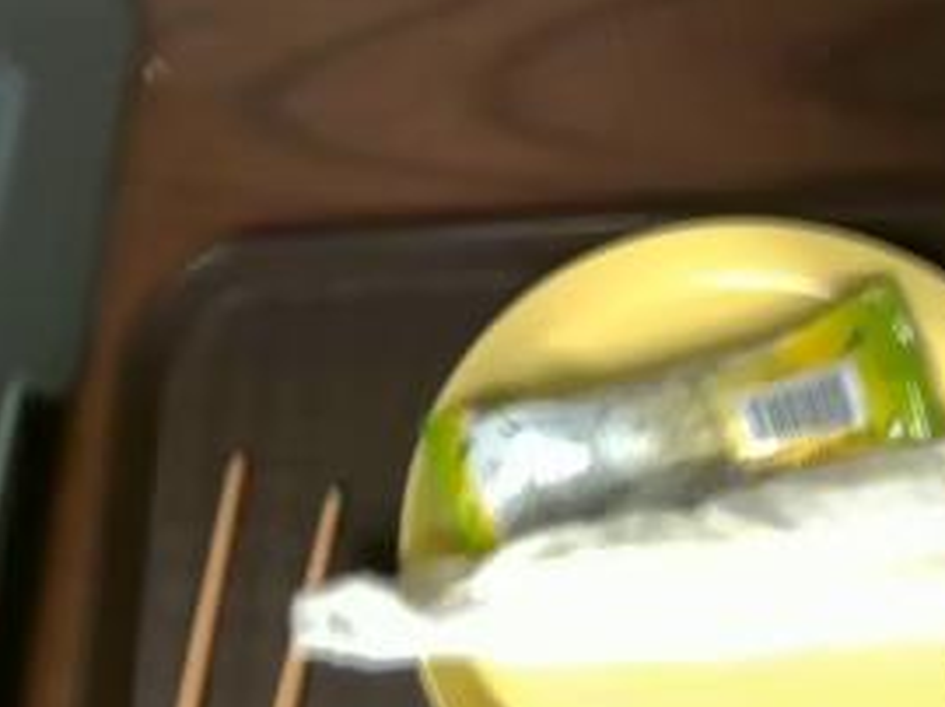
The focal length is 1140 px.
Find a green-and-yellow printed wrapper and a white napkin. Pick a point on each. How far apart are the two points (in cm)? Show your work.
Green-and-yellow printed wrapper: at (820, 393), depth ≈ 30.4 cm
White napkin: at (876, 547), depth ≈ 29.3 cm
Difference in the image plane ≈ 4.1 cm
Depth difference = 30.4 - 29.3 = 1.1 cm
Total distance = sqrt(difference in the image plane^2 + depth difference^2) = sqrt(4.1^2 + 1.1^2) = 4.2 cm
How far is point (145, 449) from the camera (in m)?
0.39
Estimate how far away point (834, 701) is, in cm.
30.3
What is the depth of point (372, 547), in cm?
35.5
